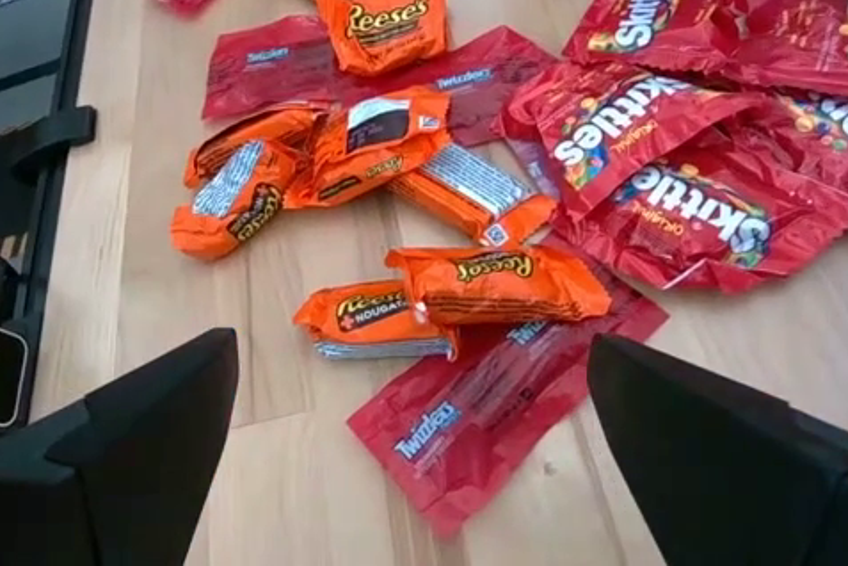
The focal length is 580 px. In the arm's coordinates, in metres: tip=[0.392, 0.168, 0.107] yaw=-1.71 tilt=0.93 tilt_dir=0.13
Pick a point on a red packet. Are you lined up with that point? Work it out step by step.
Red packet: pixel (452, 424)
Where the gripper would land if lowered straight down: (497, 449)
Offset right in the picture: about -0.014 m
Offset up in the picture: about 0.008 m
Picture right, in the arm's axes = (cos(yaw), sin(yaw)) = (cos(-1.71), sin(-1.71)) = (-0.139, -0.990)
Picture up, in the arm's axes = (-sin(yaw), cos(yaw)) = (0.990, -0.139)
Move = offset right * picture right + offset up * picture up = -0.014 * (-0.139, -0.990) + 0.008 * (0.990, -0.139) = (0.010, 0.013) m
Target = tip + move = (0.392, 0.168) + (0.010, 0.013) = (0.402, 0.181) m
Length of the move = sqrt(0.010^2 + 0.013^2) = 0.016 m
Lined up (within 0.02 m)? 0.016 < 0.02, so yes
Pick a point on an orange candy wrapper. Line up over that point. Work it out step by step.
Orange candy wrapper: pixel (472, 283)
Where the gripper would land if lowered straight down: (497, 449)
Offset right in the picture: about 0.000 m
Offset up in the picture: about 0.049 m
Picture right, in the arm's axes = (cos(yaw), sin(yaw)) = (cos(-1.71), sin(-1.71)) = (-0.139, -0.990)
Picture up, in the arm's axes = (-sin(yaw), cos(yaw)) = (0.990, -0.139)
Move = offset right * picture right + offset up * picture up = 0.000 * (-0.139, -0.990) + 0.049 * (0.990, -0.139) = (0.049, -0.007) m
Target = tip + move = (0.392, 0.168) + (0.049, -0.007) = (0.441, 0.161) m
Length of the move = sqrt(0.049^2 + (-0.007)^2) = 0.049 m
Lined up already (within 0.02 m)? 0.049 >= 0.02, so no
